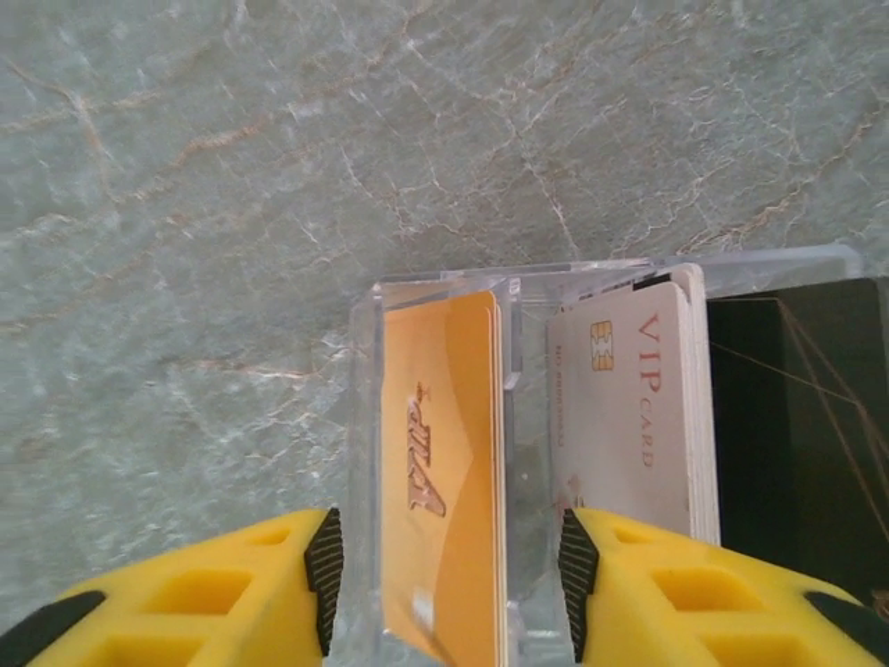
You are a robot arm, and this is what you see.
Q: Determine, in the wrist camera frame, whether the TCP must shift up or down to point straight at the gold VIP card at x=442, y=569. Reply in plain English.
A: I'd say down.
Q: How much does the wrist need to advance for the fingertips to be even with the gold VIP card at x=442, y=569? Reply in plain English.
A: 1.9 centimetres more.
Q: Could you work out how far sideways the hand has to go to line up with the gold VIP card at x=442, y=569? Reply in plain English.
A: Roughly 0.2 centimetres left.
